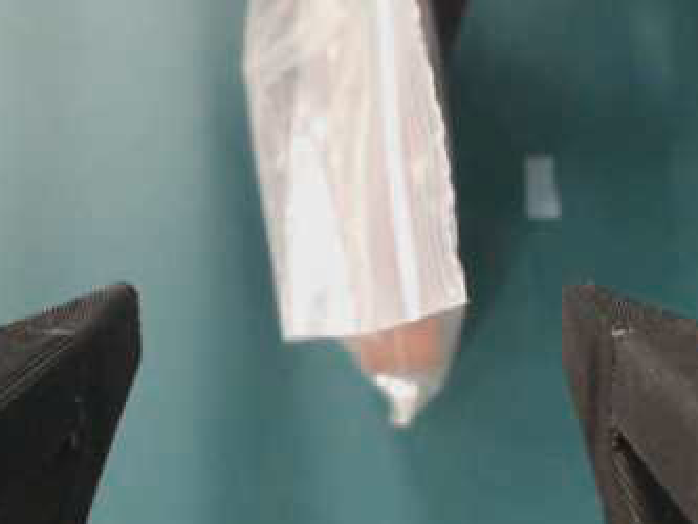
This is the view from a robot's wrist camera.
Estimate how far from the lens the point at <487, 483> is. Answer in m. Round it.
about 0.37m
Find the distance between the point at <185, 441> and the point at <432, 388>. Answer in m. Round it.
about 0.07m
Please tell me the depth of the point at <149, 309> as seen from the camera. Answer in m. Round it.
about 0.39m
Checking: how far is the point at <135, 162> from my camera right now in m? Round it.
about 0.40m
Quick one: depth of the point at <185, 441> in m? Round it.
about 0.38m
